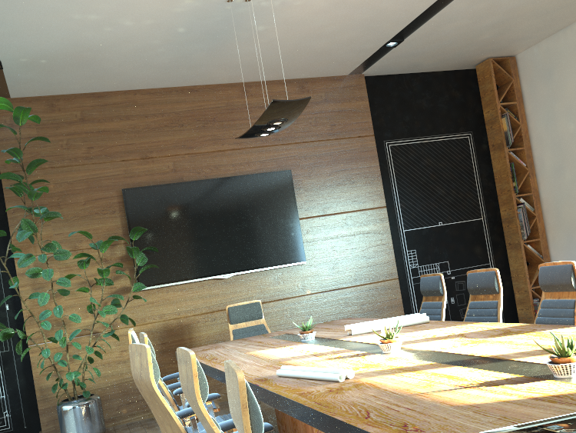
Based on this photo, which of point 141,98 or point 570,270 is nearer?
point 570,270

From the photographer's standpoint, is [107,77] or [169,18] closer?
[169,18]

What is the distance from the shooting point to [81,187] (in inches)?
301

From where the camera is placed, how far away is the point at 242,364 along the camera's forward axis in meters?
4.51

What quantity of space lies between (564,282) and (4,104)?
505 centimetres

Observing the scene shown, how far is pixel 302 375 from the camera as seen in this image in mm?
3489

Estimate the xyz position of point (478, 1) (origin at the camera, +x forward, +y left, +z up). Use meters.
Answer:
(6.92, -1.91, 2.15)

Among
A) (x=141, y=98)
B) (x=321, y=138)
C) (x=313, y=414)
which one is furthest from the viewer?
(x=321, y=138)

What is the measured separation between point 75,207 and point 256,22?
9.47 ft

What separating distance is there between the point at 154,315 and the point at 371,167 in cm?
330

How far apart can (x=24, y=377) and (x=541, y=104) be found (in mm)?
7082

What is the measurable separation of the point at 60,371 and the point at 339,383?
4571 millimetres

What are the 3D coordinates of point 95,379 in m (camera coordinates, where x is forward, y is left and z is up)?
(7.42, 2.11, -1.79)

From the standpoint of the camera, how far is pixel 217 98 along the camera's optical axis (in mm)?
8262

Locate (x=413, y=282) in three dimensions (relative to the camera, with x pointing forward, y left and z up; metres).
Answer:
(8.86, -1.65, -0.87)

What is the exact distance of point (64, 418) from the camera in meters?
6.74

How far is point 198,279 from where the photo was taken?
783 cm

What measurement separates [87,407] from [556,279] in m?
4.65

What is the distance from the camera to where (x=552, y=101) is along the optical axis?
8659 millimetres

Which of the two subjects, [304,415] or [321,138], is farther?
[321,138]

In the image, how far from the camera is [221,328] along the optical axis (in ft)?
26.0

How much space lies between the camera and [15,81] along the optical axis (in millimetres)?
7065

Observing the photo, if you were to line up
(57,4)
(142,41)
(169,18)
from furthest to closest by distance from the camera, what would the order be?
(142,41), (169,18), (57,4)
